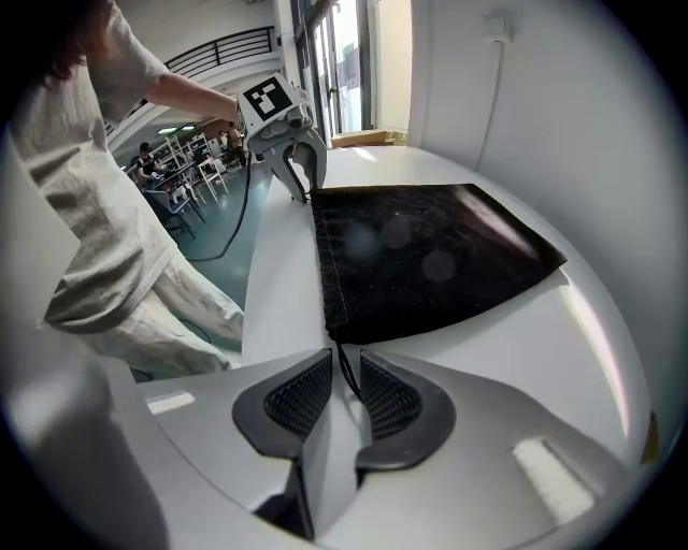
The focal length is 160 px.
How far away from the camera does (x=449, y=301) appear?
0.422 feet

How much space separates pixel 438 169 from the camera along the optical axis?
1.260ft

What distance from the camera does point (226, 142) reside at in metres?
2.954

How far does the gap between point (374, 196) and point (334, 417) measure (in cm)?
28.2

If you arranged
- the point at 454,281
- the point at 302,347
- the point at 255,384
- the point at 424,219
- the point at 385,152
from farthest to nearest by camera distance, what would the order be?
1. the point at 385,152
2. the point at 424,219
3. the point at 454,281
4. the point at 302,347
5. the point at 255,384

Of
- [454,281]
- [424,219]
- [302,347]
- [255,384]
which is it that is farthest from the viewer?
[424,219]

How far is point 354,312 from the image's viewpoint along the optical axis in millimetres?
128

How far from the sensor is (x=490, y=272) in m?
0.144

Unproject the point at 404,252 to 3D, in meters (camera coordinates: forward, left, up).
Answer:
(0.169, -0.065, 0.016)

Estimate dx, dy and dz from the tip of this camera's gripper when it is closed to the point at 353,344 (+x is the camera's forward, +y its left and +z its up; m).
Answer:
(0.022, -0.014, -0.011)

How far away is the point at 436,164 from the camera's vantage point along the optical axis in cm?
41.5

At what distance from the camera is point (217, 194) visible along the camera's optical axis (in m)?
2.570

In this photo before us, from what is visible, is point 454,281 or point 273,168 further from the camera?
point 273,168

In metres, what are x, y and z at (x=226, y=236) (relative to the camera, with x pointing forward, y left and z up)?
(1.598, 1.355, 0.357)

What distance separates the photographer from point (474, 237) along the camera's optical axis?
7.15 inches

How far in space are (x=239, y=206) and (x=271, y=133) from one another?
2.444 metres

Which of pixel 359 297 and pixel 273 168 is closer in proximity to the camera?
pixel 359 297

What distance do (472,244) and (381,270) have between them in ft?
0.433

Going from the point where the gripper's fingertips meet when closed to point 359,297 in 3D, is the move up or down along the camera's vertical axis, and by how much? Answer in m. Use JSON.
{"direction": "up", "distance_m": 0.028}

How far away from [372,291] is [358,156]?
52.1 centimetres

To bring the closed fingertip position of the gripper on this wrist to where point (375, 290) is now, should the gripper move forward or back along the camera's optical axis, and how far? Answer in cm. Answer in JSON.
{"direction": "forward", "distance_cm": 3.4}

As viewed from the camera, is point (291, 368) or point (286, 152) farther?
point (286, 152)

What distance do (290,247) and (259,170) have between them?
426.9 cm

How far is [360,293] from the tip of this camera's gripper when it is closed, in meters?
0.050

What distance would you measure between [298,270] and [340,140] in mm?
782

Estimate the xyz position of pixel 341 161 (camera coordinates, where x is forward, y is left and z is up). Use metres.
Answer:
(0.444, 0.010, 0.326)

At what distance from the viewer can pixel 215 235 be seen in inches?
64.50
